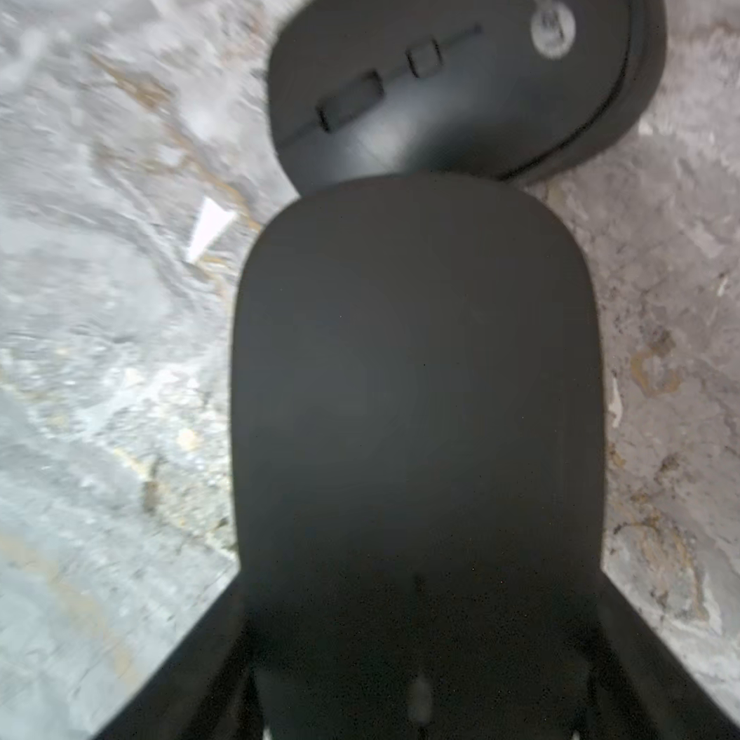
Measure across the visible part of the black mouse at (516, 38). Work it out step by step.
True span ~ 9.1 cm
Opposite edges: (271, 53), (664, 30)
Span in pixels = sqrt((664 - 271)**2 + (53 - 30)**2) = 394 px
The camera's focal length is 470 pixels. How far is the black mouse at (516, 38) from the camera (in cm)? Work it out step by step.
Depth = focal length * true span / span in pixels = 470 * 9.1 / 394 = 10.9 cm
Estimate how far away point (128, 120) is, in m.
0.134
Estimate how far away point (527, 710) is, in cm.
7.3
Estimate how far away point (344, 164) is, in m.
0.113
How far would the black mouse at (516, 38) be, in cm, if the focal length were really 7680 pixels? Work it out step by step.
Depth = focal length * true span / span in pixels = 7680 * 9.1 / 394 = 177.4 cm
